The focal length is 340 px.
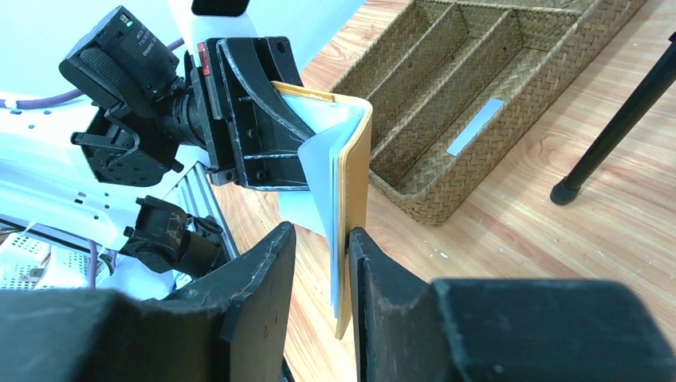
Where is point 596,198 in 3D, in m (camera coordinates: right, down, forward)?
(0.228, 0.008, 0.295)

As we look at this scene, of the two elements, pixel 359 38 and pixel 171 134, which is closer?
pixel 171 134

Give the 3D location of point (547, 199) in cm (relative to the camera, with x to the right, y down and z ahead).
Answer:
(19.9, 1.0, 31.8)

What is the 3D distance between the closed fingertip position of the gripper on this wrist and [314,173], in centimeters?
3.4

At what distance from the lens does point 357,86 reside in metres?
0.522

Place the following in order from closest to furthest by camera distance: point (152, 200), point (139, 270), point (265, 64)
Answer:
1. point (265, 64)
2. point (152, 200)
3. point (139, 270)

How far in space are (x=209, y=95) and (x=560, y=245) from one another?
1.004 ft

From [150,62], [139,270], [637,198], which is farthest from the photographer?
[139,270]

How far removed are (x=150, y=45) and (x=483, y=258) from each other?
13.21 inches

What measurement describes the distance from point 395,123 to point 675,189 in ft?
0.969

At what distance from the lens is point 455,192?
0.347 metres

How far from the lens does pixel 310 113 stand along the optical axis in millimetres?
206

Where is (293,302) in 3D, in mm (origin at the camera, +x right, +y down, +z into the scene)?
(-51, 142, 429)

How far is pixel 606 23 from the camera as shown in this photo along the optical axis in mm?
343

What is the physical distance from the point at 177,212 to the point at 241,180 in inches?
11.62

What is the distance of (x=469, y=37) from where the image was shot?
1.577ft

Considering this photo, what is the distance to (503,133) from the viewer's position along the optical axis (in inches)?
13.38

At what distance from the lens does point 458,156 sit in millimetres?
323

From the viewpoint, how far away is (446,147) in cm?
41.1

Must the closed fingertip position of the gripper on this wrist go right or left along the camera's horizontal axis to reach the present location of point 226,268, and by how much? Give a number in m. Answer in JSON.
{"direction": "left", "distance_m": 0.024}

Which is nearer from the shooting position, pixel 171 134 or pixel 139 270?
pixel 171 134

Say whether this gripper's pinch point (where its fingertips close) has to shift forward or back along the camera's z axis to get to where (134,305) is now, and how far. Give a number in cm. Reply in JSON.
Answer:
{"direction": "back", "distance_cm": 10.9}

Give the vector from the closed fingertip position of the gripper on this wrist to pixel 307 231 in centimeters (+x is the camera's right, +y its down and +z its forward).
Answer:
(-3.2, 4.1, 32.9)

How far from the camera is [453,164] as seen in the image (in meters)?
0.324

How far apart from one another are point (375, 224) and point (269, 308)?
325 millimetres

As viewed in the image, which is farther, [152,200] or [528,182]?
[152,200]

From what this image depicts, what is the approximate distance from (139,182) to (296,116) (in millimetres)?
204
